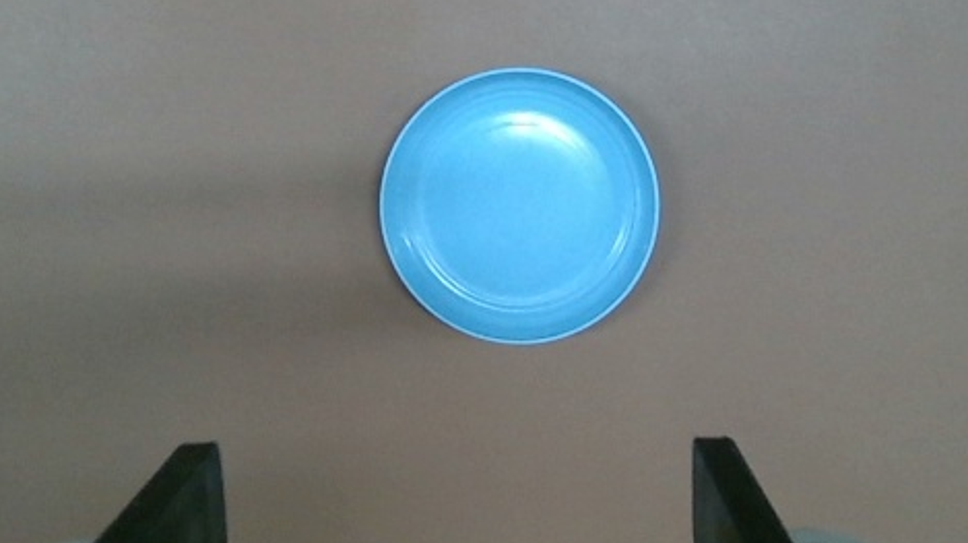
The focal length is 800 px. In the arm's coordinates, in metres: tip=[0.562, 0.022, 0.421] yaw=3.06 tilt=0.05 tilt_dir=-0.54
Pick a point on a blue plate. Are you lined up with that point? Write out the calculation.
Blue plate: pixel (521, 207)
Spot straight below the gripper: (516, 187)
Error right in the picture ≈ 0.003 m
Error up in the picture ≈ -0.015 m
Picture right, in the arm's axes = (cos(yaw), sin(yaw)) = (cos(3.06), sin(3.06)) = (-0.997, 0.082)
Picture up, in the arm's axes = (-sin(yaw), cos(yaw)) = (-0.082, -0.997)
Move = error right × picture right + error up × picture up = 0.003 × (-0.997, 0.082) + (-0.015) × (-0.082, -0.997) = (-0.002, 0.015) m
Target = tip + move = (0.562, 0.022) + (-0.002, 0.015) = (0.560, 0.037) m
Length of the move = √((-0.002)² + 0.015²) = 0.015 m
Lined up (within 0.02 m)? 0.015 < 0.02, so yes
